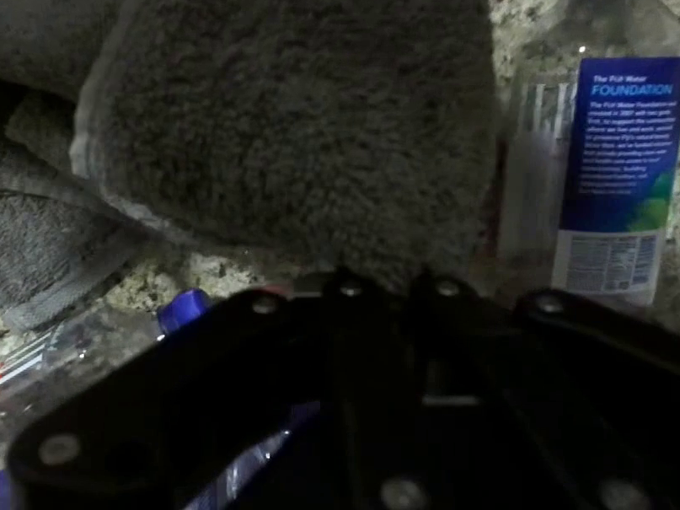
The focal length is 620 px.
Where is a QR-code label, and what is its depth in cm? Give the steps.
Position in the image: (607, 262)
Edges: (607, 234), (608, 293)
Apparent size = √((608 − 607)² + (293 − 234)²) = 59 px
Real size ≈ 2.9 cm
Distance = focal length × real size ÷ apparent size = 620 × 2.9 ÷ 59 = 30.5 cm
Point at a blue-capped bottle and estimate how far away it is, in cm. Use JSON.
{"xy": [591, 129], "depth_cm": 27.7}
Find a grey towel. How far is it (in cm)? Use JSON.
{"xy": [265, 30], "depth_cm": 14.8}
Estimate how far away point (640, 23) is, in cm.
26.8
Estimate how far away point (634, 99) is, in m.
0.268
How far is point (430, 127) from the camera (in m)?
0.147
